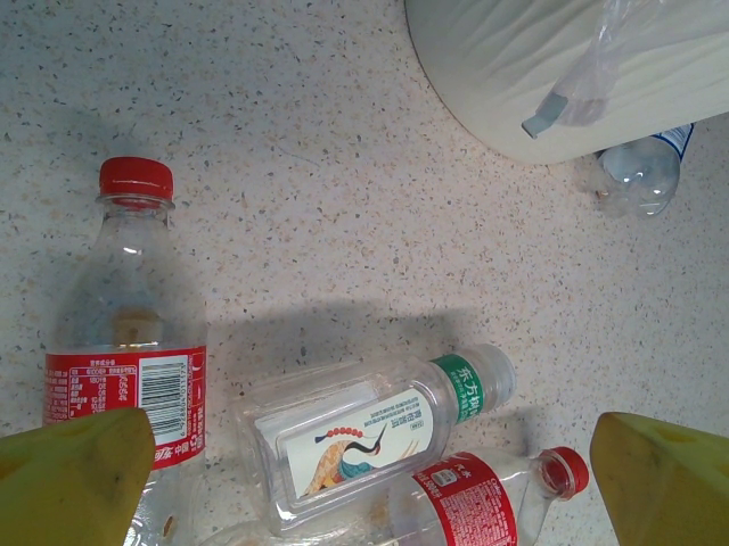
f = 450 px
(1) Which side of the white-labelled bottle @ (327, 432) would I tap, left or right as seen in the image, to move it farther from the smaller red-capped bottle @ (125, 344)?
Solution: left
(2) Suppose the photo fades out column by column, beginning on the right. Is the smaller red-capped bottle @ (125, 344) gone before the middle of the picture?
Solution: no
